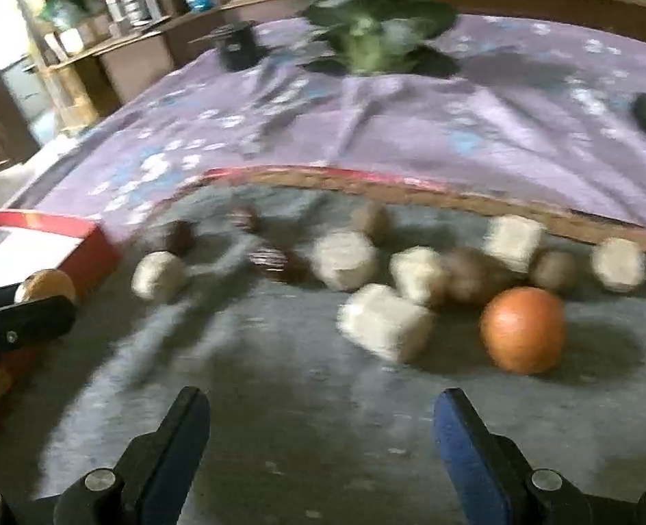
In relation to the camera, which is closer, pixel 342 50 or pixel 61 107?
pixel 342 50

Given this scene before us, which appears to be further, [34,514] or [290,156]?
[290,156]

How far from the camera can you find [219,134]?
38.3 centimetres

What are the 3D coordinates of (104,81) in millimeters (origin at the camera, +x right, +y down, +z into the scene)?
(-1168, -1000, 1911)

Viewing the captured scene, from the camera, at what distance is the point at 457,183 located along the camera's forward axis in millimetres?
241

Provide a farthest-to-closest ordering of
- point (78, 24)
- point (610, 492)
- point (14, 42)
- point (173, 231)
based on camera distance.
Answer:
1. point (14, 42)
2. point (78, 24)
3. point (173, 231)
4. point (610, 492)

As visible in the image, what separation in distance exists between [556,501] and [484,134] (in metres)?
0.271

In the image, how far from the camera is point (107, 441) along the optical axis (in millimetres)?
166

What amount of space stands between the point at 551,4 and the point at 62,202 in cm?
125.4

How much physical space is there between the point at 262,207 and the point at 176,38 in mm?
1446

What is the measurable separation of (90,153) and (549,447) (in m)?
0.536

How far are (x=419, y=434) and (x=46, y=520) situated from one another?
0.426 ft

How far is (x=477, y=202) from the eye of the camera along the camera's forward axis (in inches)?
8.86

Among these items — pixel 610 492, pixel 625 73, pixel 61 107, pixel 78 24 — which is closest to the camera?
pixel 610 492

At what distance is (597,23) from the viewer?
0.872 m

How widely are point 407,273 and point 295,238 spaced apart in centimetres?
7.8

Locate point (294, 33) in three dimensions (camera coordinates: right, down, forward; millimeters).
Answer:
(-43, -366, 603)

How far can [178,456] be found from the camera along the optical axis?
9.1cm

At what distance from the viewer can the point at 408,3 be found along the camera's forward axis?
0.333m

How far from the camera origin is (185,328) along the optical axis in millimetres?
209

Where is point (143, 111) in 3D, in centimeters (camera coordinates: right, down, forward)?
(-23.6, -20.4, 50.0)

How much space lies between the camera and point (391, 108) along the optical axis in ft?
1.125
